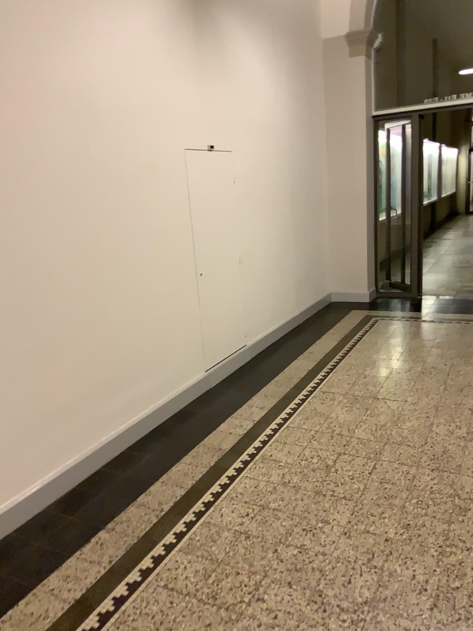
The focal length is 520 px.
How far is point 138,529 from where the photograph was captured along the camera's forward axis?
7.61 feet

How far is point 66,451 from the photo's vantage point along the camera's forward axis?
8.97 feet

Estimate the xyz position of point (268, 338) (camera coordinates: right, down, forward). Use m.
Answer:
(0.31, 0.27, 4.91)

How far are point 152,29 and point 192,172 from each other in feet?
3.00

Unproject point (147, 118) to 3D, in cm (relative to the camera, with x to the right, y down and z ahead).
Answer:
(-54, -116, 319)

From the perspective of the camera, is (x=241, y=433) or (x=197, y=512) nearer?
(x=197, y=512)

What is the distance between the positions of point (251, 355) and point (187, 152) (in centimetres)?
183

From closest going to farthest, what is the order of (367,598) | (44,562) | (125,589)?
(367,598)
(125,589)
(44,562)

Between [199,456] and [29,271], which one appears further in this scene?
[199,456]

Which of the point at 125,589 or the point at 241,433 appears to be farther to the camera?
the point at 241,433

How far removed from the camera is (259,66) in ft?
15.0

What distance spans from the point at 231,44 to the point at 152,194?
166cm

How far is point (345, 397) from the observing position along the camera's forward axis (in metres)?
3.59

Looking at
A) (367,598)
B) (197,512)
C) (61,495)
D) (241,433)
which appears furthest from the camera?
(241,433)

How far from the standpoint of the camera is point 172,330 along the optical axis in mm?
3562

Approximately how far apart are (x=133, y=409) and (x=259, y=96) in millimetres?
2931

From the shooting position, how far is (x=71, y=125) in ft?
8.69

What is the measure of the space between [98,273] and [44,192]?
55 centimetres

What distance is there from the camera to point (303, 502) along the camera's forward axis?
8.00ft

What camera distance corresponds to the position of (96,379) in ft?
9.54

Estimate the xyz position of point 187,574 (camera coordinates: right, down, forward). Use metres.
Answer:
(-0.19, 1.03, 2.03)

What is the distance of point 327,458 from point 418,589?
37.9 inches

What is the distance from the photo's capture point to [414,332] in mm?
4824
